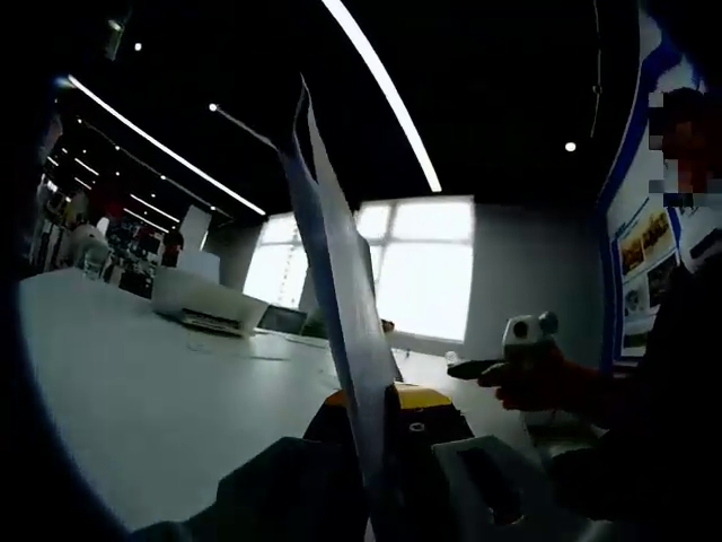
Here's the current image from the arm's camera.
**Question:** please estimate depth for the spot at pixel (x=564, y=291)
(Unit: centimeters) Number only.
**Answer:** 190.5

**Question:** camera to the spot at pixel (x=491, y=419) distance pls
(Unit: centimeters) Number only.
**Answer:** 33.1

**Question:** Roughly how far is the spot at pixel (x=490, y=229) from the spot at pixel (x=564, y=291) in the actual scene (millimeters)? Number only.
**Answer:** 1120

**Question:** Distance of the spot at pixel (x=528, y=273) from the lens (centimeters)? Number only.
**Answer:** 216.3

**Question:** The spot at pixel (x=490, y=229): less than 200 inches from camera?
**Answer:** Yes.

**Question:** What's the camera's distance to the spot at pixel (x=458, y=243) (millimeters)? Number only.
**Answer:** 2657

